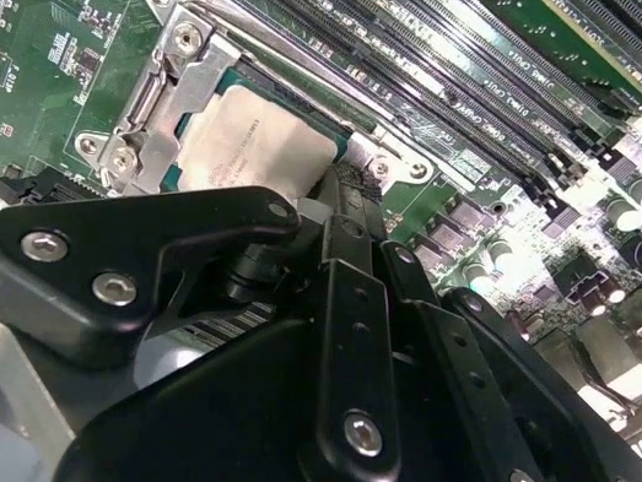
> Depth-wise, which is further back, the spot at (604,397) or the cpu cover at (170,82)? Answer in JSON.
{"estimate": "spot at (604,397)"}
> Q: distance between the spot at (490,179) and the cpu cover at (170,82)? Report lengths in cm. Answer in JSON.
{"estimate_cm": 10.6}
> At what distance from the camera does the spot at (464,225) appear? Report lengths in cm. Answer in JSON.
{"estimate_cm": 16.5}
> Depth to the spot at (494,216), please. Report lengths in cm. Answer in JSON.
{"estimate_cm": 16.9}
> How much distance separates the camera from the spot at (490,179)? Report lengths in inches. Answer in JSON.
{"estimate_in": 6.4}
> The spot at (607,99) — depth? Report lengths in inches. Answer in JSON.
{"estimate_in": 5.2}
